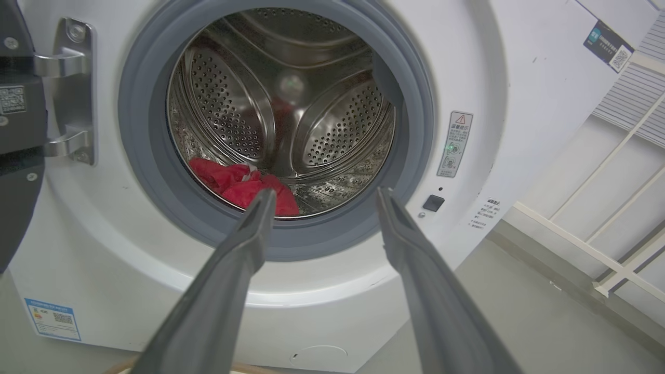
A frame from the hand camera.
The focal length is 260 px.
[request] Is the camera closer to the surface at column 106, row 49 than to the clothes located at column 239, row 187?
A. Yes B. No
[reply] A. Yes
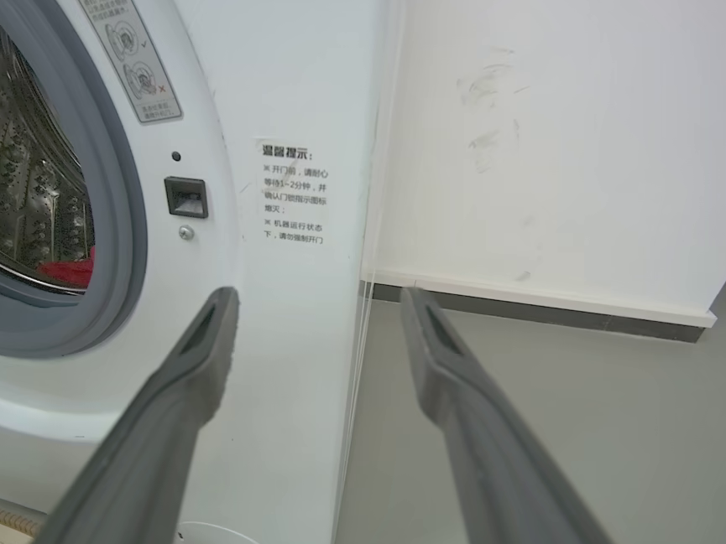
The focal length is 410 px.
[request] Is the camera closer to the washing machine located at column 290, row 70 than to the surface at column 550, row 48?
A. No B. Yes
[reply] B. Yes
